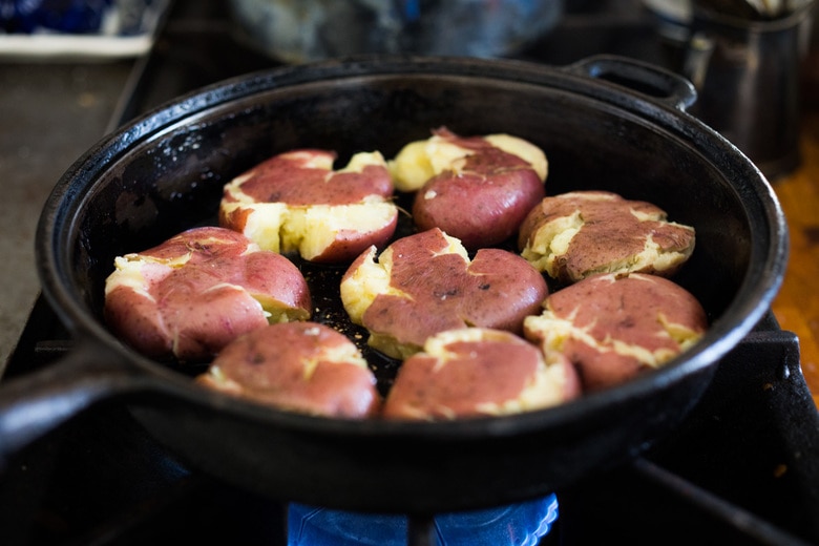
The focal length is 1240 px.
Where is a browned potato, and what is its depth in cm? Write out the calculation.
Location: (437, 291)
Opposite edges: (342, 297), (544, 282)
Apparent span = sqrt((544 - 342)^2 + (297 - 282)^2) = 203 px
Real span: about 7.5 cm
Distance = focal length * real span / apparent span = 1240 * 7.5 / 203 = 45.8 cm
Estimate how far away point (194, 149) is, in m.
0.518
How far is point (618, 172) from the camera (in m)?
0.524
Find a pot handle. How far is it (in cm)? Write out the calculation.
Location: (639, 79)
Opposite edges: (568, 65), (696, 96)
Apparent span = sqrt((696 - 568)^2 + (96 - 65)^2) = 132 px
Real span: about 5.6 cm
Distance = focal length * real span / apparent span = 1240 * 5.6 / 132 = 52.6 cm
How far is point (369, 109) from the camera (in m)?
0.548
